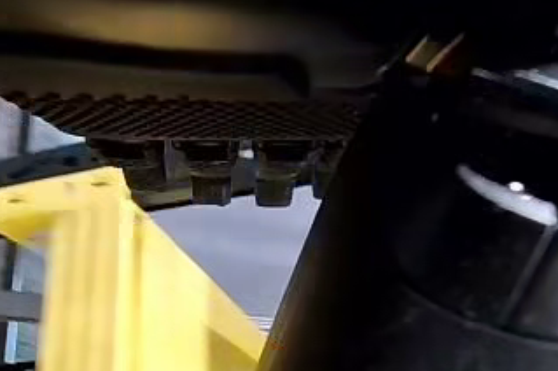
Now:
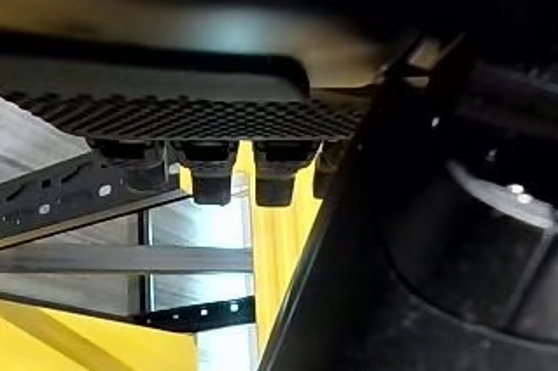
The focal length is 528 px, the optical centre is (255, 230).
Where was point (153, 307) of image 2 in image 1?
[9, 359]
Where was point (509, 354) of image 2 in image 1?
on the gripper
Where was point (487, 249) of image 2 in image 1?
on the gripper
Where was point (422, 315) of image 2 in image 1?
on the gripper
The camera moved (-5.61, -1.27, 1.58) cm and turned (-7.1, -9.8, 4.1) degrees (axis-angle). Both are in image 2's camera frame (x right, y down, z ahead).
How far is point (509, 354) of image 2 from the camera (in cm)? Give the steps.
In image 1: it moves with the camera, so can't triangulate
Estimated depth ≈ 6.5 cm
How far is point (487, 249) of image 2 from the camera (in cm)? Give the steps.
In image 1: it moves with the camera, so can't triangulate
Estimated depth ≈ 6.0 cm
